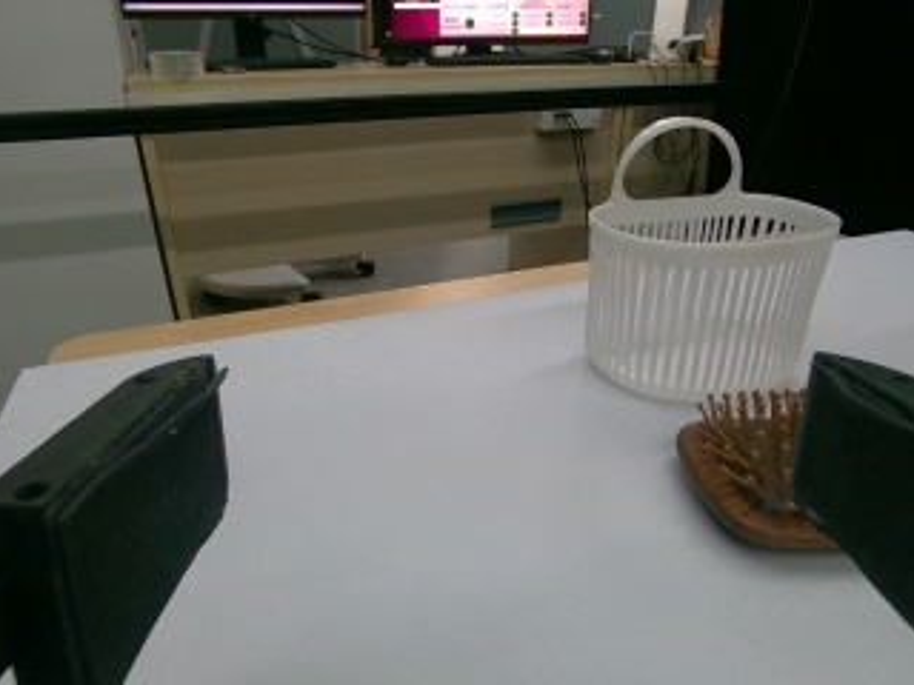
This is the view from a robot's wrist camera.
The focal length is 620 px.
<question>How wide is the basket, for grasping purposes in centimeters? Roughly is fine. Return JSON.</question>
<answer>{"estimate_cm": 12}</answer>
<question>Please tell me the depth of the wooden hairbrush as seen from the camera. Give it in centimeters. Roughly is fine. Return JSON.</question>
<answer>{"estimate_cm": 28}</answer>
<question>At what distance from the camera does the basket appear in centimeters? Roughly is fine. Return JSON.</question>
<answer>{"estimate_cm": 30}</answer>
